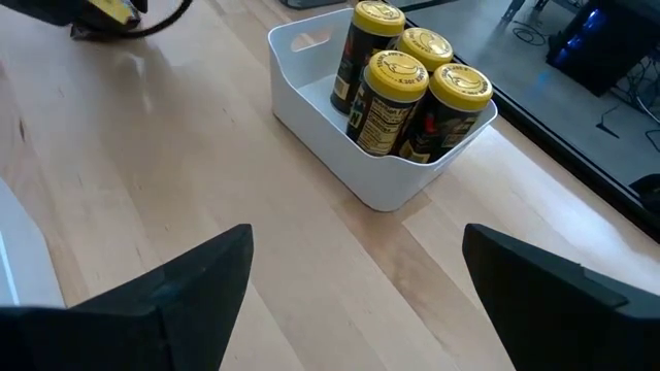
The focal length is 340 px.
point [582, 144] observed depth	195.5 cm
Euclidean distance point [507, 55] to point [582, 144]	89.0 cm
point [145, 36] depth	39.2 cm
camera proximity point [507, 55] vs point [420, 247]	point [420, 247]
